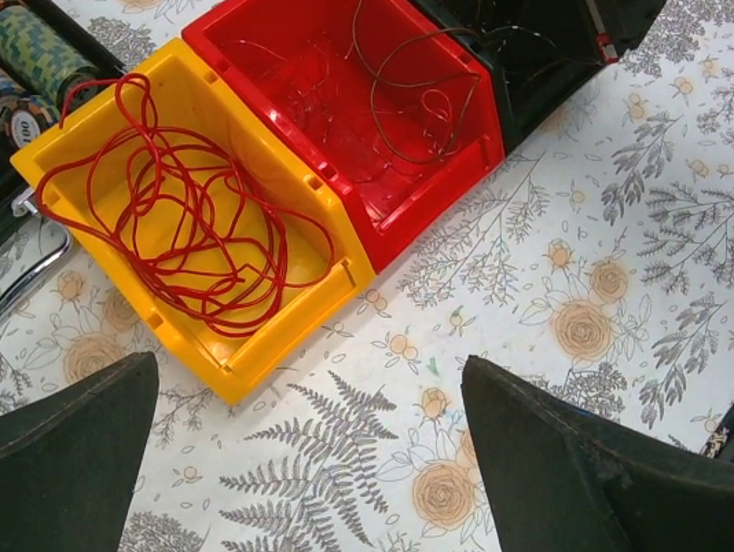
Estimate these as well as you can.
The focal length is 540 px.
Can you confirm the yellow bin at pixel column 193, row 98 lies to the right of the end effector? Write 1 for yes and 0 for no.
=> 0
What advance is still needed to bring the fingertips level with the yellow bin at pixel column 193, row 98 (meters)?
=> 0.227
